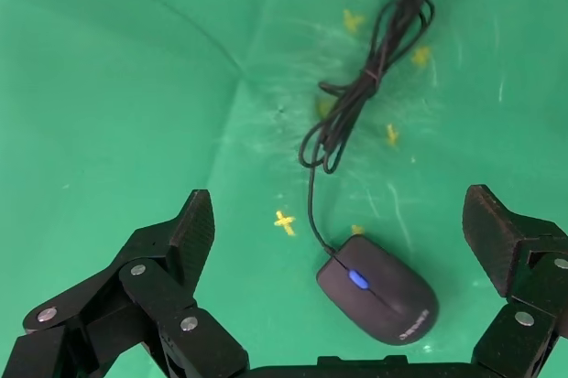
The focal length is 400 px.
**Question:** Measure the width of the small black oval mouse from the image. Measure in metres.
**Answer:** 0.060

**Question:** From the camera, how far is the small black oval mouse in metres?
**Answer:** 0.300

